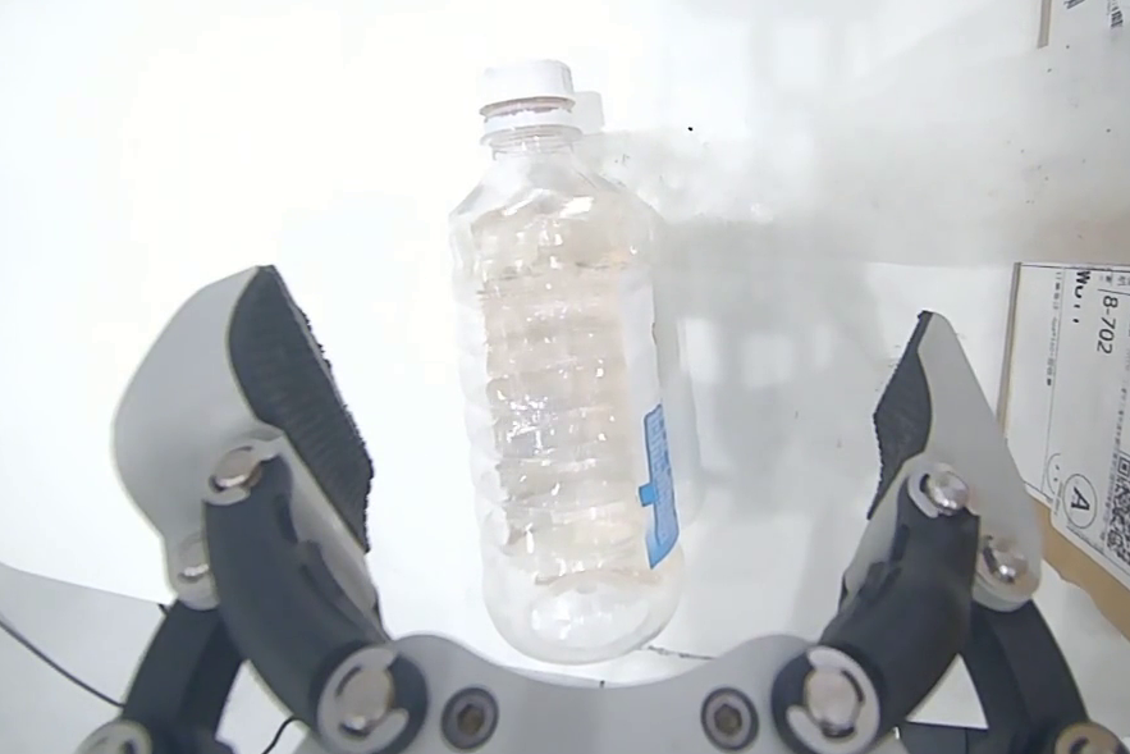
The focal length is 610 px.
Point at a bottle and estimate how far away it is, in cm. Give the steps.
Position in the image: (566, 374)
Opposite edges: (537, 61), (602, 661)
Size in the image = sqrt((602 - 537)^2 + (661 - 61)^2) = 604 px
Physical size: about 18.0 cm
Depth = focal length * physical size / size in the image = 610 * 18.0 / 604 = 18.2 cm
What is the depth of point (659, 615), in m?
0.189
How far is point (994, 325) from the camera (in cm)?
21.5
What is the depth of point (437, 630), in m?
0.257
